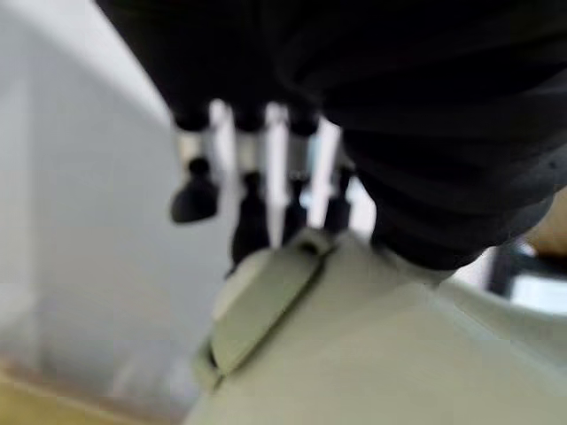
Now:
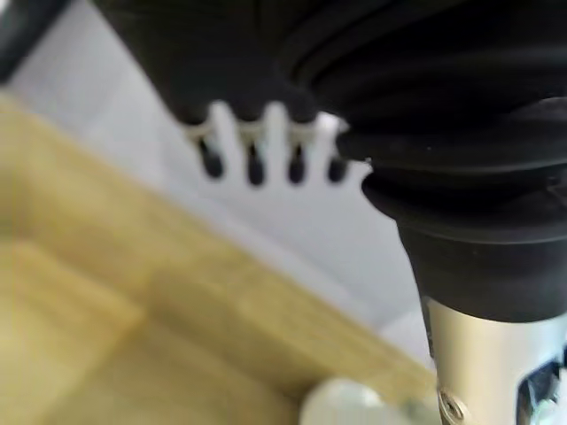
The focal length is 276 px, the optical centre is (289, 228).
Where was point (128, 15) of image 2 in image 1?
on the gripper
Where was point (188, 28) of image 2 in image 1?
on the gripper
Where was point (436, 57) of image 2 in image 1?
on the gripper
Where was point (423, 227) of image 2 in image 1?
on the gripper
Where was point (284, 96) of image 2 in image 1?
on the gripper
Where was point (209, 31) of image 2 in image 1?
on the gripper
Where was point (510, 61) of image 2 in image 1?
on the gripper
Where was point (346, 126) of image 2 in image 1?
on the gripper
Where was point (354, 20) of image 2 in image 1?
on the gripper
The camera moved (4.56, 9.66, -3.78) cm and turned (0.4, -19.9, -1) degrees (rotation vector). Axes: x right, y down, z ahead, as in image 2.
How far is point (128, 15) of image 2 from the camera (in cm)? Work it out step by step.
In image 1: it moves with the camera, so can't triangulate
Estimated depth ~ 6.7 cm
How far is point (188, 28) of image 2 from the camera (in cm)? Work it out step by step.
In image 1: it moves with the camera, so can't triangulate
Estimated depth ~ 6.8 cm
